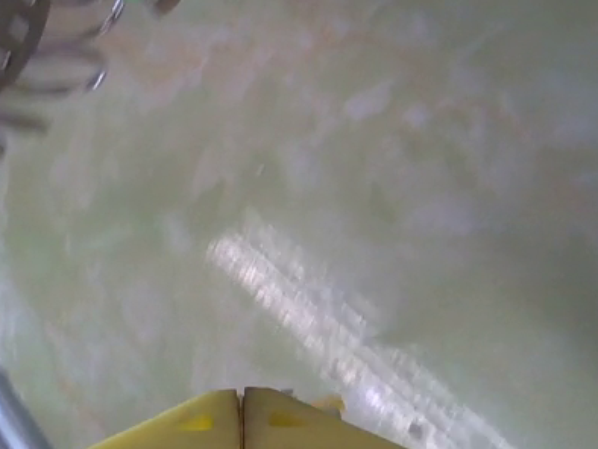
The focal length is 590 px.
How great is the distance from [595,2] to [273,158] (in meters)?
0.09

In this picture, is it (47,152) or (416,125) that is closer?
(416,125)

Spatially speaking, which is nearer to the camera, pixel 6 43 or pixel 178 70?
pixel 6 43

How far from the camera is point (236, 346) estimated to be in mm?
191

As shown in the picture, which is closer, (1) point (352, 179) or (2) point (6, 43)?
(2) point (6, 43)

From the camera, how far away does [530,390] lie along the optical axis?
15.2cm

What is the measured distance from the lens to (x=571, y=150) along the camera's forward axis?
5.74 inches

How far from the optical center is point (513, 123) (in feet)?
0.50

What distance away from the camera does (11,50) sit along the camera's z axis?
9.9cm

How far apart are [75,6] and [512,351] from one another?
19.5cm

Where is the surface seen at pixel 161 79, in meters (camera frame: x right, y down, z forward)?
(-0.048, -0.051, 0.201)

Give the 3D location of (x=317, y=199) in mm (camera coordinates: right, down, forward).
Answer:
(5, -8, 176)

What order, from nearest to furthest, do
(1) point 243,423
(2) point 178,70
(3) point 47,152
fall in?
1. (1) point 243,423
2. (2) point 178,70
3. (3) point 47,152

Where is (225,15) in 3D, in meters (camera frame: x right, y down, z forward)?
(-0.024, -0.068, 0.188)

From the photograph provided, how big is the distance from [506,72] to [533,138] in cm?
1.8

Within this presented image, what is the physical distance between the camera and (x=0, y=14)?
10.0cm

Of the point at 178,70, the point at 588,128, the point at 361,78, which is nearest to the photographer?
the point at 588,128

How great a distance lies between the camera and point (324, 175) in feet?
0.57

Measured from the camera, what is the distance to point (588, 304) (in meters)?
0.15

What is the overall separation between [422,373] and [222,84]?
0.11 meters

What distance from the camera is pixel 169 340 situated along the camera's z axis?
203 mm

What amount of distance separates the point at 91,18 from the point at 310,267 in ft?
0.42

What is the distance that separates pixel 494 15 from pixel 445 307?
7.5 centimetres
